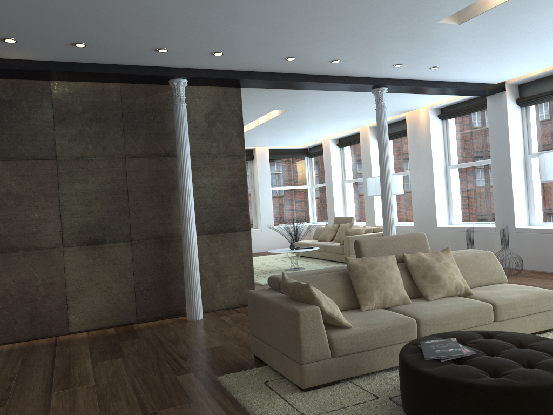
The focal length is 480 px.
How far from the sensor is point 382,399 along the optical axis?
121 inches

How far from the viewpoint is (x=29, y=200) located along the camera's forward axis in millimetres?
5341

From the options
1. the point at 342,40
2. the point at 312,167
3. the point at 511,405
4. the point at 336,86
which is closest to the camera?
the point at 511,405

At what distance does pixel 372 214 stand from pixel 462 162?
2.71 m

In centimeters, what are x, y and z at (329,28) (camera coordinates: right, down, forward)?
(52, -175, 469)

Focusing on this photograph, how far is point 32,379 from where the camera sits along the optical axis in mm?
4001

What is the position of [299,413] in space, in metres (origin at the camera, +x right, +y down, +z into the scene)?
(0.14, 1.26, 2.93)

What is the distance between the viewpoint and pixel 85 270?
18.2 ft

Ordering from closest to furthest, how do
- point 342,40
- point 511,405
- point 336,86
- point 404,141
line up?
point 511,405 < point 342,40 < point 336,86 < point 404,141

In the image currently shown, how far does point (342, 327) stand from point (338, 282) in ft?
2.07

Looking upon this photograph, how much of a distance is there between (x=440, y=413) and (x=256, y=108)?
6496 millimetres

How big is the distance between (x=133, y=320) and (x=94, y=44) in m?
3.14

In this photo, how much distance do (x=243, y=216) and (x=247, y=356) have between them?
2446 mm

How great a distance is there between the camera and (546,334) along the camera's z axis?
13.7ft

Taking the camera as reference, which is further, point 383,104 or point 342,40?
point 383,104

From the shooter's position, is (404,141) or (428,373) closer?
(428,373)

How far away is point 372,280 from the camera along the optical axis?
400 centimetres

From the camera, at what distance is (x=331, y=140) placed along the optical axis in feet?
42.5

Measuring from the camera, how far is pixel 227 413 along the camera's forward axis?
3.05 m

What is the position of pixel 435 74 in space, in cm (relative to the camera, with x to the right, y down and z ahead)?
(225, -188, 679)

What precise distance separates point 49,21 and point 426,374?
398 cm

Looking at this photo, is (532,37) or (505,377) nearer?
(505,377)

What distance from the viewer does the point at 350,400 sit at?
3082 millimetres
